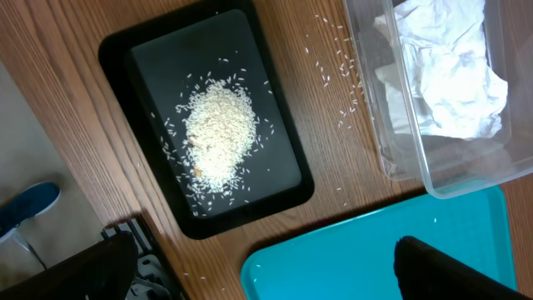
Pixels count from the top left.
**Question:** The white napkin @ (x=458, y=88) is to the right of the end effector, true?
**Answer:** Yes.

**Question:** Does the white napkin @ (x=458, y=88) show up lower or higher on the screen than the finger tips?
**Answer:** The white napkin @ (x=458, y=88) is higher in the camera image.

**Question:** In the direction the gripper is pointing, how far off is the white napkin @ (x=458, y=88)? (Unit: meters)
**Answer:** Looks like 0.257 m.

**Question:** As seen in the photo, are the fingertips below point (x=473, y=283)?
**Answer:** No.

